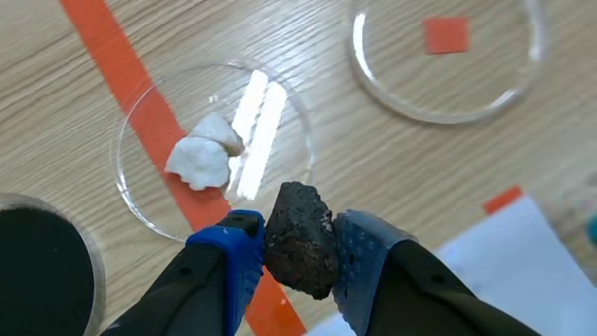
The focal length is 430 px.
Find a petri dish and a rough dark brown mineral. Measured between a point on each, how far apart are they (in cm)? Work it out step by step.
Petri dish: at (466, 86), depth ≈ 21.1 cm
Rough dark brown mineral: at (301, 258), depth ≈ 13.6 cm
Gap in the image plane ≈ 12.0 cm
Depth gap = 21.1 − 13.6 = 7.5 cm
Distance = √(gap in the image plane² + depth gap²) = √(12.0² + 7.5²) = 14.2 cm
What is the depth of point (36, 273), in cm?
19.6
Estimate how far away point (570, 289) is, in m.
0.19
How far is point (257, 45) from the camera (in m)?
0.22
